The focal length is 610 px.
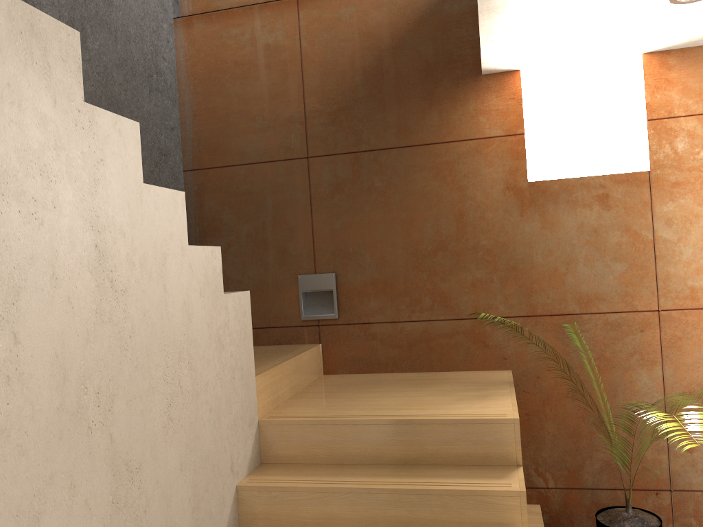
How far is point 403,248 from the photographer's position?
339cm

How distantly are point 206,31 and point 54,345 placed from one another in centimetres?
276

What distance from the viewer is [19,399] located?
4.23 feet

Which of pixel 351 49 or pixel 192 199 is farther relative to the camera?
pixel 192 199

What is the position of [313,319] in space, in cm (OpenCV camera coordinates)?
(-22, 32, 350)

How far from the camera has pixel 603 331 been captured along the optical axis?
124 inches

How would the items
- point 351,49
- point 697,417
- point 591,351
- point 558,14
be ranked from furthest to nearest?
point 351,49 → point 591,351 → point 558,14 → point 697,417

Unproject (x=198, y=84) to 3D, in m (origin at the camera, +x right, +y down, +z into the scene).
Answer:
(-0.92, -1.08, 3.66)

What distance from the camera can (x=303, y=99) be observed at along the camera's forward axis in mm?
3517

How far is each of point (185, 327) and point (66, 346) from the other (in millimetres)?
568

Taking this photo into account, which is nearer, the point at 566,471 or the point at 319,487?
the point at 319,487

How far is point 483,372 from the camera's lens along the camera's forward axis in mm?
3243

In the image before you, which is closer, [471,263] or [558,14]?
[558,14]

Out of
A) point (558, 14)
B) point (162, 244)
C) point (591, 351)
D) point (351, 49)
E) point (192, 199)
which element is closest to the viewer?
point (162, 244)

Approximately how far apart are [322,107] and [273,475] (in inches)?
81.1

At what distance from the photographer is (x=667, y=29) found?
2.78 meters

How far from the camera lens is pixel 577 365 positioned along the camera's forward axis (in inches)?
126

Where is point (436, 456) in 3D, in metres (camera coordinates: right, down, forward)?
(0.33, 0.75, 2.37)

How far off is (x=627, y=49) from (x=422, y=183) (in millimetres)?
1210

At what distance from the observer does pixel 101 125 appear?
1627 millimetres

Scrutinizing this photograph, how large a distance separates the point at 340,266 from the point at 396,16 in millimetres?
1430

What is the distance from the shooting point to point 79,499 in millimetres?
1449

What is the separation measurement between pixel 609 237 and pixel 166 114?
2.55 metres
